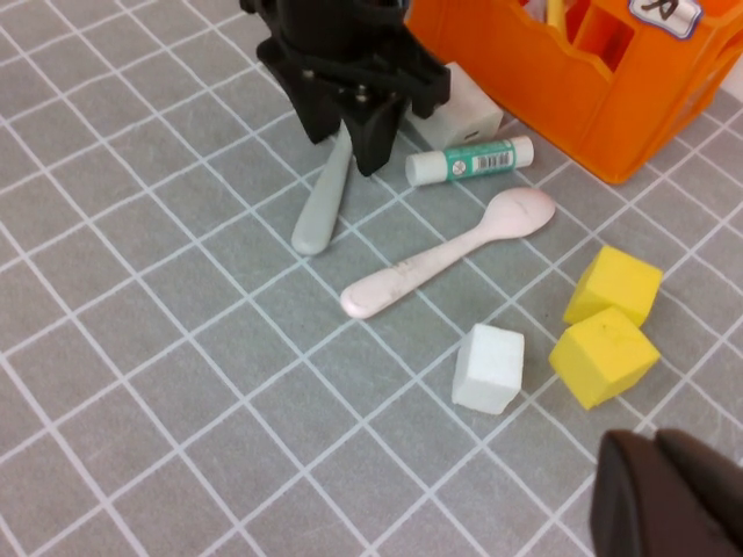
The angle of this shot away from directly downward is 33°.
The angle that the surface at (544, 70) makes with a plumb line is 1°.
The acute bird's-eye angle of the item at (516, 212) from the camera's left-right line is 33°.
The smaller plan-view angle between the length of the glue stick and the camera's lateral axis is 19°.
